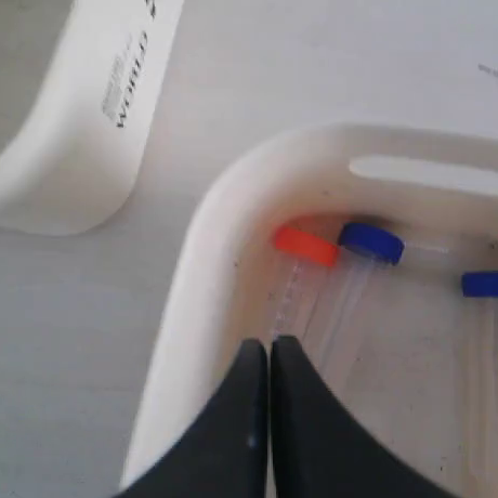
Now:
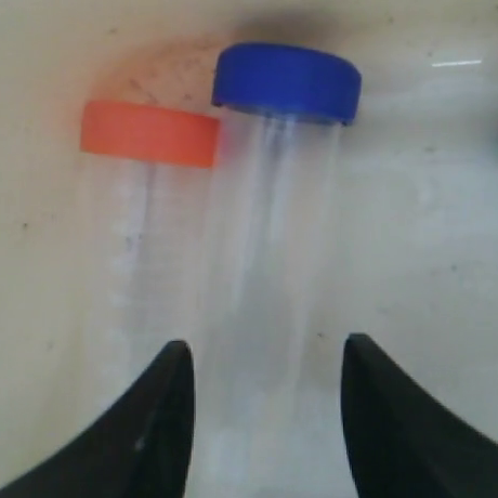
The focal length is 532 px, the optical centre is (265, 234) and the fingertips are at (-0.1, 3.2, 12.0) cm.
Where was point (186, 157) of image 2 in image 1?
[322, 261]
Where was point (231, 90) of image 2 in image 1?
[352, 239]
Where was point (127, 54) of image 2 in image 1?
[301, 212]
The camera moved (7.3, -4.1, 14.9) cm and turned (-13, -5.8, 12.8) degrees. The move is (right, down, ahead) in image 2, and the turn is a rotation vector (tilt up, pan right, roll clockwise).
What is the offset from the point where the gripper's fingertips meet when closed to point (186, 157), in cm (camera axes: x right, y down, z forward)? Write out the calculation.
Match in image 1: (322, 261)
Lens distortion: small
Without the rotation = (322, 261) rotated by (13, 5.8, -12.8) degrees = (369, 120)
Disparity in x = 369 - 186 = 183 px
Pixels from centre = 369 - 265 = 104 px
Depth = (focal length · move right - pixels from centre · move ahead) / disparity = (532 · 7.3 - 104 · 14.9) / 183 = (3883.6 - 1549.6) / 183 = 2334 / 183 = 12.8 cm
Right of the camera = (x - centre x) · depth / focal length = (186 - 265) · 12.8 / 532 = -1.9 cm
Down from the camera = (y - centre y) · depth / focal length = (157 - 234) · 12.8 / 532 = -1.9 cm
Offset = (right, down, depth) - fingertips = (-1.9, -1.9, 12.8) - (-0.1, 3.2, 12.0) = (-1.8, -5.1, 0.8) cm
Between the fingers? no
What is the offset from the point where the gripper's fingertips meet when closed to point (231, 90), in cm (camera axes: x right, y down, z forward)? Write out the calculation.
Match in image 1: (352, 239)
Lens distortion: small
Without the rotation = (352, 239) rotated by (13, 5.8, -12.8) degrees = (396, 89)
Disparity in x = 396 - 231 = 165 px
Pixels from centre = 396 - 265 = 131 px
Depth = (focal length · move right - pixels from centre · move ahead) / disparity = (532 · 7.3 - 131 · 14.9) / 165 = (3883.6 - 1951.9) / 165 = 1931.7 / 165 = 11.7 cm
Right of the camera = (x - centre x) · depth / focal length = (231 - 265) · 11.7 / 532 = -0.7 cm
Down from the camera = (y - centre y) · depth / focal length = (90 - 234) · 11.7 / 532 = -3.2 cm
Offset = (right, down, depth) - fingertips = (-0.7, -3.2, 11.7) - (-0.1, 3.2, 12.0) = (-0.6, -6.4, -0.3) cm
Between the fingers? no
